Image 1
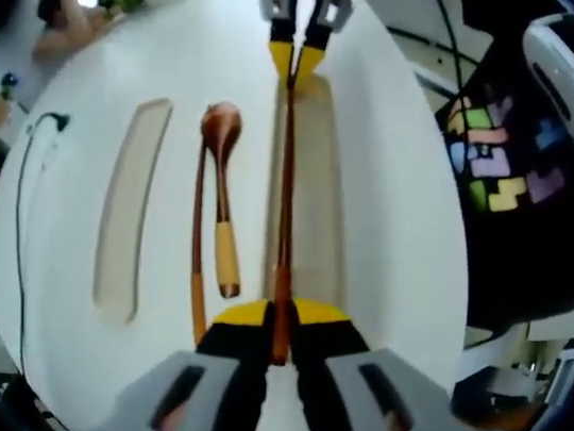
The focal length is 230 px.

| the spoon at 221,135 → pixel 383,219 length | 15.2 cm. |
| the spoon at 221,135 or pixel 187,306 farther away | The spoon at 221,135. |
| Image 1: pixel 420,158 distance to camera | 17.6 cm. |
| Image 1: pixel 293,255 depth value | 15.2 cm. |
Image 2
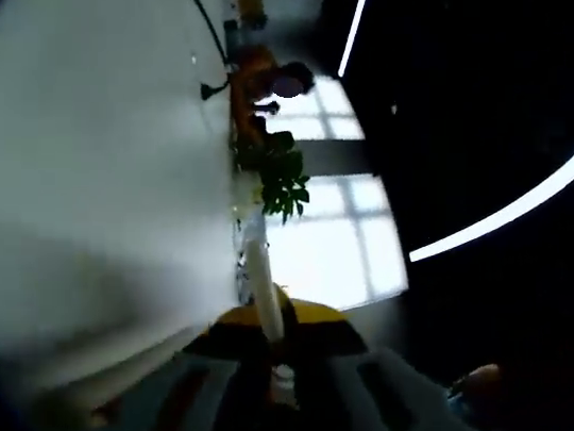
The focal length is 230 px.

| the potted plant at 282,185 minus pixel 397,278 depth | -161.0 cm. |
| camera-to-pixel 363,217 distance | 284.9 cm. |
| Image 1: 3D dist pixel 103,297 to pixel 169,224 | 10.3 cm. |
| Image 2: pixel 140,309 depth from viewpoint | 13.0 cm. |
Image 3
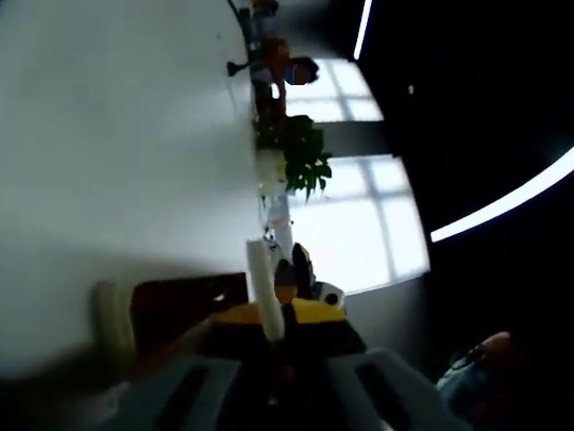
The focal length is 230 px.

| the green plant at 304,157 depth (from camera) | 101.6 cm. |
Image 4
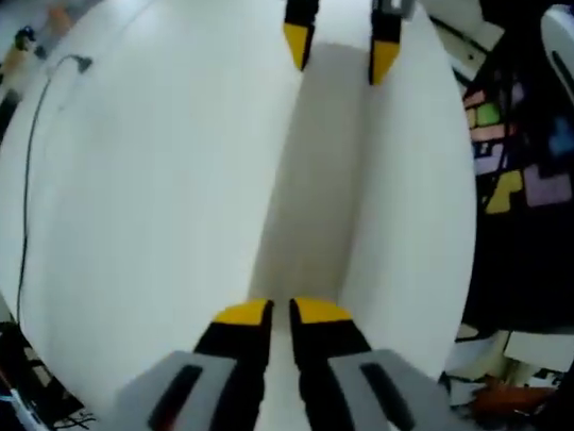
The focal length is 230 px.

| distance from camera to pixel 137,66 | 19.1 cm. |
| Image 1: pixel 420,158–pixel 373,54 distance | 17.8 cm. |
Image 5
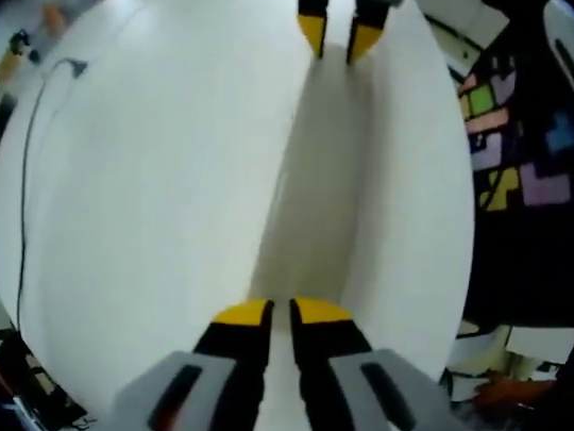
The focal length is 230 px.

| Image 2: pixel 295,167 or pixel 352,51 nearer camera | Pixel 295,167. |
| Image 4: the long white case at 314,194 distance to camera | 13.1 cm. |
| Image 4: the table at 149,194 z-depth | 16.2 cm. |
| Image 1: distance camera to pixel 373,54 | 23.2 cm. |
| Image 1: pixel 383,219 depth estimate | 15.9 cm. |
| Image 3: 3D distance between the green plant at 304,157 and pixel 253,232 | 53.5 cm. |
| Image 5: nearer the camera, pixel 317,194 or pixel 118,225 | Pixel 317,194. |
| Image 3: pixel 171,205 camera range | 15.0 cm. |
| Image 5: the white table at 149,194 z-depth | 16.1 cm. |
